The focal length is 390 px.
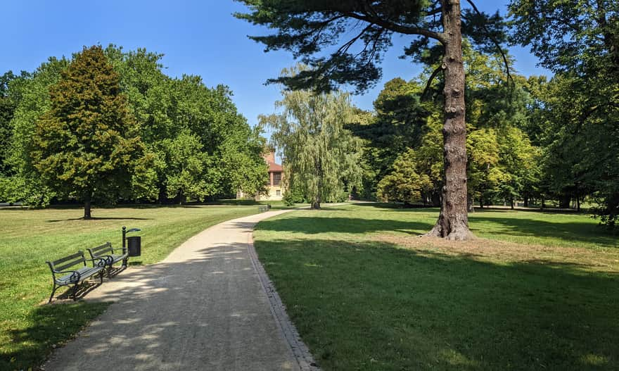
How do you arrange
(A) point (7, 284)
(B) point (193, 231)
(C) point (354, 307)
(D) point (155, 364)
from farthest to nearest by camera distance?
(B) point (193, 231) → (A) point (7, 284) → (C) point (354, 307) → (D) point (155, 364)

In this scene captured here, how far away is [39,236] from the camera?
1800cm

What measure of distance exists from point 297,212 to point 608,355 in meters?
32.3

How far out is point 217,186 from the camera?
168ft

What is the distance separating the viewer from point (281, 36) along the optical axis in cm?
1581

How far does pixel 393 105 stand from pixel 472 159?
1901 centimetres

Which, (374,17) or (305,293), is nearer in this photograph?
(305,293)

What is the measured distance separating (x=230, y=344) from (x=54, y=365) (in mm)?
1981

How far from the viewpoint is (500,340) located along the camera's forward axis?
201 inches

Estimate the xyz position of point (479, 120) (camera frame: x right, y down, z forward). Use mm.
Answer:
(16128, -6144, 36750)

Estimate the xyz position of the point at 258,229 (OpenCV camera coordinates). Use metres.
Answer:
(-2.68, 2.33, 20.38)

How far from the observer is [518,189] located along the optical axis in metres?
44.4

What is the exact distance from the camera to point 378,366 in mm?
4258

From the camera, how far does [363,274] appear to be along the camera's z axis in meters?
9.23

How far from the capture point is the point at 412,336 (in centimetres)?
518

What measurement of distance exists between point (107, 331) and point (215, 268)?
4.80 metres

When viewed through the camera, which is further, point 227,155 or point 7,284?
point 227,155

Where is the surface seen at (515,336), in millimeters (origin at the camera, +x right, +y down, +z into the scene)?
(2781, 2037, 5215)

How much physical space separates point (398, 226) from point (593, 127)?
10.2 m

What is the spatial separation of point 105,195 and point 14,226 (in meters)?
7.23

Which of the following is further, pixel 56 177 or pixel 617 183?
pixel 56 177

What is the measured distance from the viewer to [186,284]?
848 cm

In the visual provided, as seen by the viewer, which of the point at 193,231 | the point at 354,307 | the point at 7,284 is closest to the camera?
the point at 354,307
